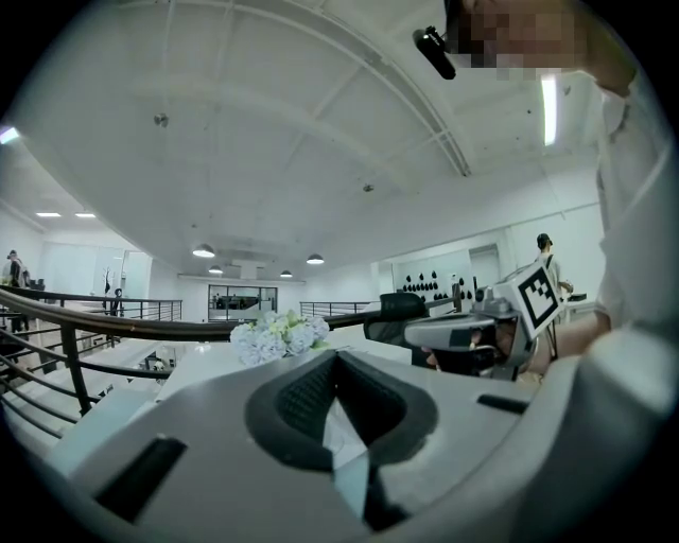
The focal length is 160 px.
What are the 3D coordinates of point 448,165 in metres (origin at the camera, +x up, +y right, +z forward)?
(2.105, 2.184, 2.504)

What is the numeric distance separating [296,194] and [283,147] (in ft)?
4.230

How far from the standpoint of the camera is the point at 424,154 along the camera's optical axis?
2329 mm

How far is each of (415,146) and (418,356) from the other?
309.7 centimetres

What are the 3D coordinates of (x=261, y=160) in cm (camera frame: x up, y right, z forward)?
(201.8, -142.5, 242.2)

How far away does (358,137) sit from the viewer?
2.126 meters

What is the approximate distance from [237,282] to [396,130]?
21.939 ft

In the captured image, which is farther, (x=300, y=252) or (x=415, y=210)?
(x=300, y=252)

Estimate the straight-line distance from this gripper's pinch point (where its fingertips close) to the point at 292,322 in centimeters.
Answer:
15.3

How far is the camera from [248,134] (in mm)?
1838

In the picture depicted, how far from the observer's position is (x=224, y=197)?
3096mm

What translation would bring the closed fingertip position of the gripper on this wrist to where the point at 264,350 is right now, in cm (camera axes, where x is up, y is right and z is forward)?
(-5.6, -10.9, 8.3)

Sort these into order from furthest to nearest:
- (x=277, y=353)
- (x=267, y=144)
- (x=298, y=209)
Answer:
(x=298, y=209) → (x=267, y=144) → (x=277, y=353)

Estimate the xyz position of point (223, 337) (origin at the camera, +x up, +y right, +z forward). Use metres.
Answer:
(-0.302, -0.519, 0.593)

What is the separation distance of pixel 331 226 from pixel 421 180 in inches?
116.99

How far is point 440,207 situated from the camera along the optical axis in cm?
295.9

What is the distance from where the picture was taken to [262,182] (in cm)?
297.0

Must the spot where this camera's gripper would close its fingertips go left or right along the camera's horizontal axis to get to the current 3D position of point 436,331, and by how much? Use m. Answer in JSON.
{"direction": "right", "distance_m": 0.097}

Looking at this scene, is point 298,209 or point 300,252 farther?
point 300,252

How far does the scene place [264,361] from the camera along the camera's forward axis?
0.188 metres

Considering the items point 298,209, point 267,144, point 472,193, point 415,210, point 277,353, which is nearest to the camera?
point 277,353

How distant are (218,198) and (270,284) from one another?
3680 millimetres

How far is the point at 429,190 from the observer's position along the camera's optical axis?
3126 millimetres

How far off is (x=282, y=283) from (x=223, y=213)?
3.377m

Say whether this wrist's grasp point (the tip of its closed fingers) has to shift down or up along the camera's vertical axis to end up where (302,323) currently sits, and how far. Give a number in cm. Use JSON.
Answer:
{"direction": "down", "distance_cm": 3.3}

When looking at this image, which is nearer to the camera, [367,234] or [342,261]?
[367,234]

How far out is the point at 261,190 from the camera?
3.189 meters
